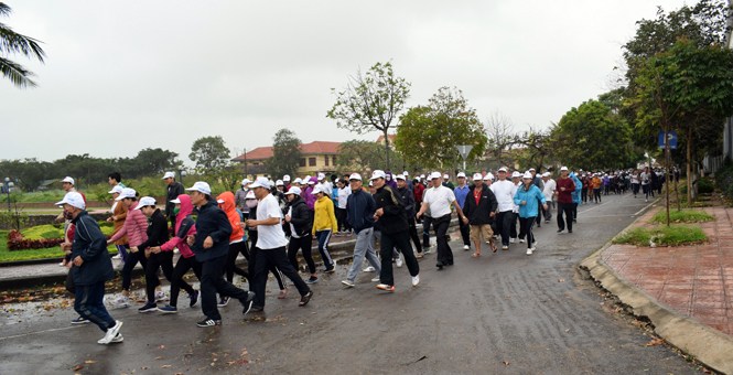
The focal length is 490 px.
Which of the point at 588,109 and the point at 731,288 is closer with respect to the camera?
the point at 731,288

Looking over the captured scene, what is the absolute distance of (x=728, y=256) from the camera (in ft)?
25.6

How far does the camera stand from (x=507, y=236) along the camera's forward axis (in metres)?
11.2

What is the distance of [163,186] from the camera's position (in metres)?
41.0

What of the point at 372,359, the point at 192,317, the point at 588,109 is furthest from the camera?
the point at 588,109

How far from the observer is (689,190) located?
17594 millimetres

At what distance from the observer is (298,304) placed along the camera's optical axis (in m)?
7.12

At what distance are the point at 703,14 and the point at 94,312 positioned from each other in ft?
97.1

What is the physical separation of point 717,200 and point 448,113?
13.7 meters

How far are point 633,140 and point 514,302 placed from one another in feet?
84.0

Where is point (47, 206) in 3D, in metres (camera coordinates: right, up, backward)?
(-28.18, -1.71, -42.97)

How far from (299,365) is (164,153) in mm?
75112

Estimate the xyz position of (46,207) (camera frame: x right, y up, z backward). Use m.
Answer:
(-28.03, -1.79, -42.59)

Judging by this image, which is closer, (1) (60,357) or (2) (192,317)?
(1) (60,357)

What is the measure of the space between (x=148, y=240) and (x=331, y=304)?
2.76 meters

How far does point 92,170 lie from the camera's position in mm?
66438

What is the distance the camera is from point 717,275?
6613mm

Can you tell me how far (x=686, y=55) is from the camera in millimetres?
16562

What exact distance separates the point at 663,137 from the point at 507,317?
10.2 m

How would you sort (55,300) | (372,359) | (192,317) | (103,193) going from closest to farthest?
(372,359), (192,317), (55,300), (103,193)

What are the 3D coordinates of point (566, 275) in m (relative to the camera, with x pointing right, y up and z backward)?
(3.33, -1.46, -8.10)

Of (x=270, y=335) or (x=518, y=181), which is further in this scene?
(x=518, y=181)

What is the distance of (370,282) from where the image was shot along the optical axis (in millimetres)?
8398
